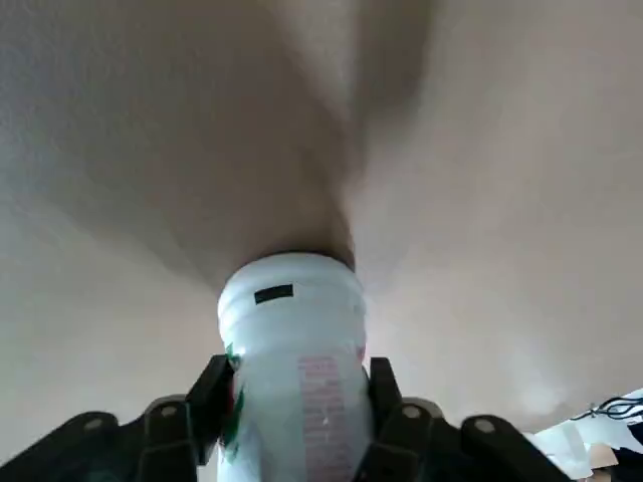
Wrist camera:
Estimate the real-world distance between the surface at <491, 249> and the surface at <590, 239>. 4.8 cm
What's the camera's distance to the surface at <322, 343>? 13.2 cm
Distance of the surface at <3, 144> from the lens? 9.5 cm
